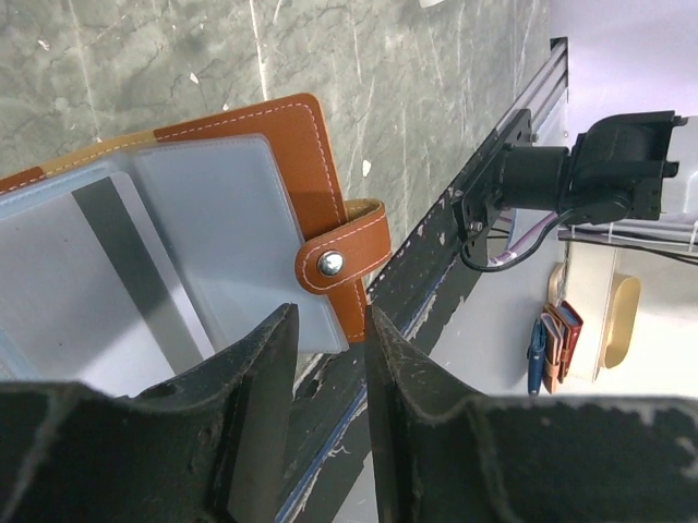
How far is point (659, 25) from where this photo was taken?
523 millimetres

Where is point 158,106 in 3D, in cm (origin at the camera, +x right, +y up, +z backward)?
(-7.3, 6.1, -16.3)

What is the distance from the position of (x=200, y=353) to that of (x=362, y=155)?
15.5 centimetres

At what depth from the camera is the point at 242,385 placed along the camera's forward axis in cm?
8.2

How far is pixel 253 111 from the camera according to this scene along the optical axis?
0.140 m

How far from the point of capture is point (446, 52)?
333 millimetres

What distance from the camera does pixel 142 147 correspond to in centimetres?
14.7

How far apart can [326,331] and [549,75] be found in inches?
21.72

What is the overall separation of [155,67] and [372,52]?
14.5 centimetres

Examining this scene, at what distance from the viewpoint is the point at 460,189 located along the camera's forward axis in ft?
1.256

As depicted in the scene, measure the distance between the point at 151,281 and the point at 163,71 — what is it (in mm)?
81

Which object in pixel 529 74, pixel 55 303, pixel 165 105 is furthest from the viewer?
pixel 529 74

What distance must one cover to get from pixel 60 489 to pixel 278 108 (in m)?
0.128

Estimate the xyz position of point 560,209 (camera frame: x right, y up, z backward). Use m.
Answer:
(0.194, 0.050, -0.389)

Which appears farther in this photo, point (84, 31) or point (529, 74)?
point (529, 74)

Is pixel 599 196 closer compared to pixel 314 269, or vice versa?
pixel 314 269

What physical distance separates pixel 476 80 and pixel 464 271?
0.578 ft

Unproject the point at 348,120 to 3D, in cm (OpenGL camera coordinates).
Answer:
(0.0, 8.5, -25.2)

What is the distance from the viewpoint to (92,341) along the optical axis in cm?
14.5

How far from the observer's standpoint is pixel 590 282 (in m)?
0.811

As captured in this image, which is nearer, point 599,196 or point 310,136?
point 310,136

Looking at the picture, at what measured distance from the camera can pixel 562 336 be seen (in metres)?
0.651

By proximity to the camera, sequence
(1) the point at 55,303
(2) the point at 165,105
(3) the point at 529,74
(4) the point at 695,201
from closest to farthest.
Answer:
(1) the point at 55,303 → (2) the point at 165,105 → (4) the point at 695,201 → (3) the point at 529,74
